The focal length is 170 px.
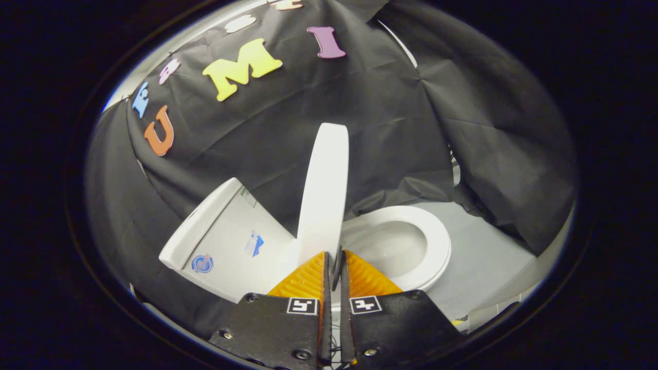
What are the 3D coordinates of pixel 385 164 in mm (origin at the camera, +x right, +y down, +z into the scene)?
(328, -167, 1003)

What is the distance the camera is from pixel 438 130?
0.729 metres

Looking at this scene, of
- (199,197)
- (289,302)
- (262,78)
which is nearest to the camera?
(289,302)

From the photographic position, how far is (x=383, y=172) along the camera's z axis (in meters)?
1.034

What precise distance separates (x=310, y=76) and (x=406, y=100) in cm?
53.7

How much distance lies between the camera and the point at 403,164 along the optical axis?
96.0 cm

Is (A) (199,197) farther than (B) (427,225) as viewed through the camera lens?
Yes

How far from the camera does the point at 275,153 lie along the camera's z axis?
34.74 inches

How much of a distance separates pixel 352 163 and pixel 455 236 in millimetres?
768

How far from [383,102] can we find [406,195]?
2.307ft

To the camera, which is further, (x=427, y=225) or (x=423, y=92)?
(x=423, y=92)

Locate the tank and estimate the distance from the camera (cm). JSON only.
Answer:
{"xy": [226, 236], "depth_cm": 31.2}

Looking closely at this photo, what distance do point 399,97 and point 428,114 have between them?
0.637 feet

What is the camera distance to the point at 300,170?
0.983 metres

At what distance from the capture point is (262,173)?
3.047 feet

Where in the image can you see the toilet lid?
(325, 190)

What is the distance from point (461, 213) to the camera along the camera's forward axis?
0.723m

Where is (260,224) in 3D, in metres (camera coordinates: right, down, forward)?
(-0.224, 0.133, 0.464)

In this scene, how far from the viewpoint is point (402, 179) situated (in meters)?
1.026

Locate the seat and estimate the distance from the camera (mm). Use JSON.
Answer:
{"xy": [437, 241], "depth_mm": 324}
